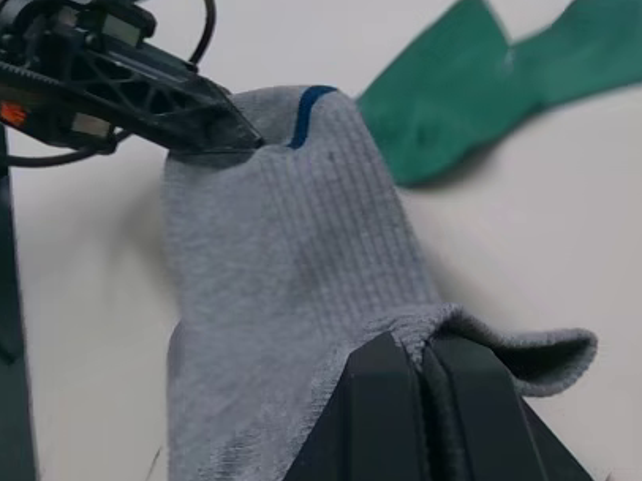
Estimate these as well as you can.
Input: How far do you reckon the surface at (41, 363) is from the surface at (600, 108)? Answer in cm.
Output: 29.7 centimeters.
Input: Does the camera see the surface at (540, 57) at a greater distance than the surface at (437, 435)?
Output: Yes.
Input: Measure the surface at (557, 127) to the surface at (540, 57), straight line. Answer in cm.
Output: 6.0 centimeters.
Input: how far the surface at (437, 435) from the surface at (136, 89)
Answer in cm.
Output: 19.1 centimeters.
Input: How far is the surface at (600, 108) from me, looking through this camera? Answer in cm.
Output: 31.1 centimeters.
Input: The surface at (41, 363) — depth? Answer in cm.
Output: 28.5 centimeters.
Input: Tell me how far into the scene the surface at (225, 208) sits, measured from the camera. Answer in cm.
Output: 19.3 centimeters.
